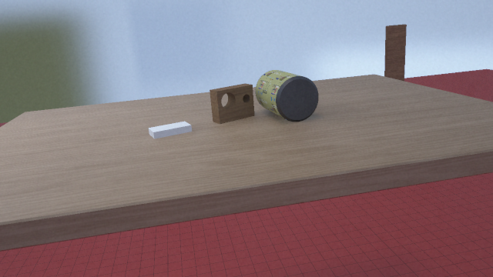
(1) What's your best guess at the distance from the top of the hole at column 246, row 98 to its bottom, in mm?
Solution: 16mm
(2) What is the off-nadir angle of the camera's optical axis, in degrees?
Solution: 73°
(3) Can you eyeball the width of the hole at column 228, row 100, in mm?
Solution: 28mm
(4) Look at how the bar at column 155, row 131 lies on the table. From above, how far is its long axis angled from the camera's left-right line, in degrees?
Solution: 27°
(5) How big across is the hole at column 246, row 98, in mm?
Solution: 15mm
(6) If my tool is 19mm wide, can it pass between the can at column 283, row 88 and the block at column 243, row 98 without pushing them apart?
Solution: no
